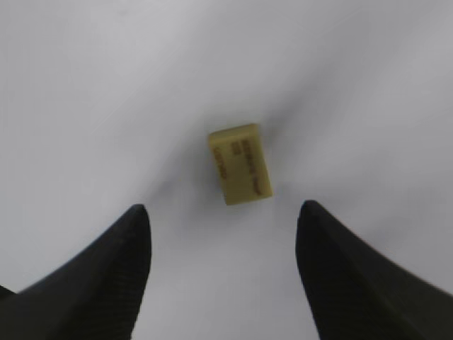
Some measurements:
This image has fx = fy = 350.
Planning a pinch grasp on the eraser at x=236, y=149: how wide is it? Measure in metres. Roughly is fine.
0.02 metres
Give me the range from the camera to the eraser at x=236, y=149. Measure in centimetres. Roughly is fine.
14 centimetres
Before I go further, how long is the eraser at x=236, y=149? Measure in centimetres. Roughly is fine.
3 centimetres
